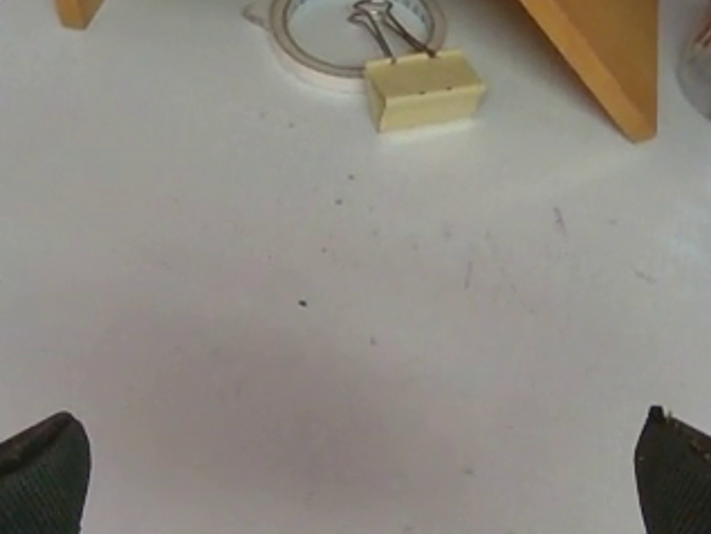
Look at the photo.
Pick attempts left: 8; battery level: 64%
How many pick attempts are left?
There are 8 pick attempts left.

How far is the spot at (420, 61) from me, looking through this camera? Measure in cm. No need to be exact. Leave out the unit.
43

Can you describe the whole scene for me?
A white surface with small dark specks and scuffs fills most of the view. Near the top are a yellow binder clip, a roll of tape and parts of an orange-brown wooden object. Two dark gripper fingers reach in from the lower corners.

What's the distance to the spot at (126, 120) from the camera position? Measure in cm. No need to be exact. Leave out the unit.
42

What's the range from the camera to the spot at (377, 523)? Measure in cm. No need to be exact. Leave out the unit.
31

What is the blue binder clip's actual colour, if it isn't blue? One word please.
Yellow

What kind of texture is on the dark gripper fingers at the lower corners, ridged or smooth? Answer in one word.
Ridged

How far from the camera would you say the binder clip at pixel (422, 88) is? Measure in cm. No need to be exact. Leave out the unit.
42

